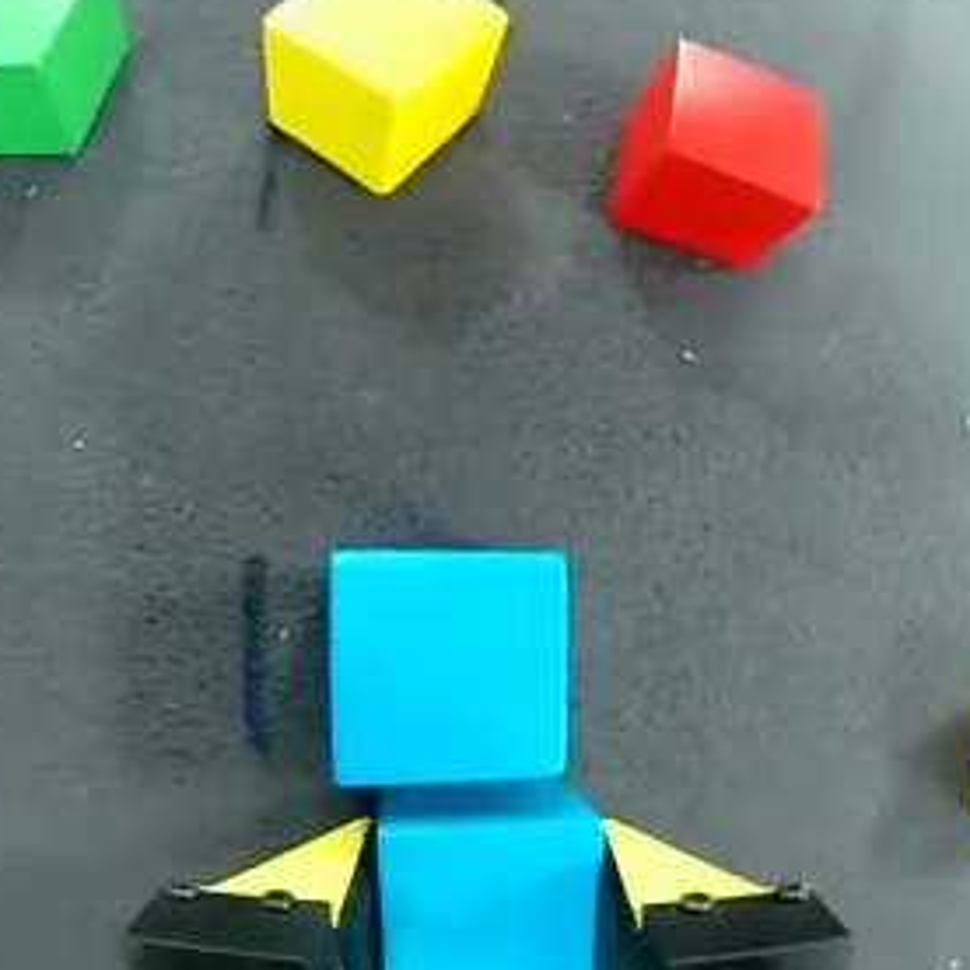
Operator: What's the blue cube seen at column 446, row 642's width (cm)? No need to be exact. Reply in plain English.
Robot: Close to 3 centimetres.
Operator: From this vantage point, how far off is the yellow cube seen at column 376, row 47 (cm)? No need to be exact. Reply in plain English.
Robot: Roughly 10 centimetres.
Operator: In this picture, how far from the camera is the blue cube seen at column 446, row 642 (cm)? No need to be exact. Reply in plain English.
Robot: Approximately 9 centimetres.
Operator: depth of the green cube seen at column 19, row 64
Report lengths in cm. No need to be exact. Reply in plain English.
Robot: About 8 centimetres.
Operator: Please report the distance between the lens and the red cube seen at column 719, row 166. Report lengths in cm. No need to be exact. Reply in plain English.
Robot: About 11 centimetres.
